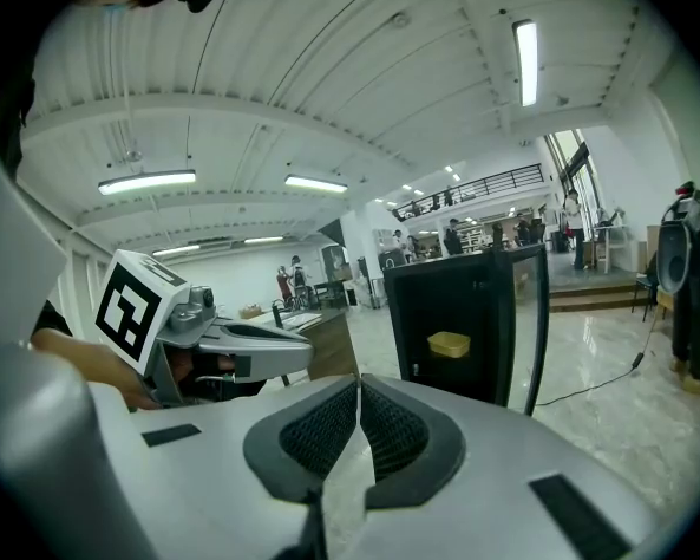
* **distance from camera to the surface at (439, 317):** 68.6 cm
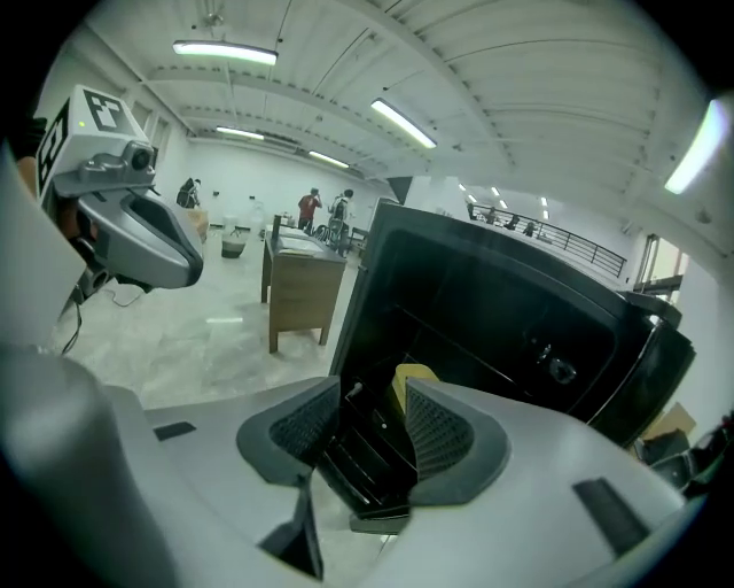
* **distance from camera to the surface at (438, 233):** 20.5 cm
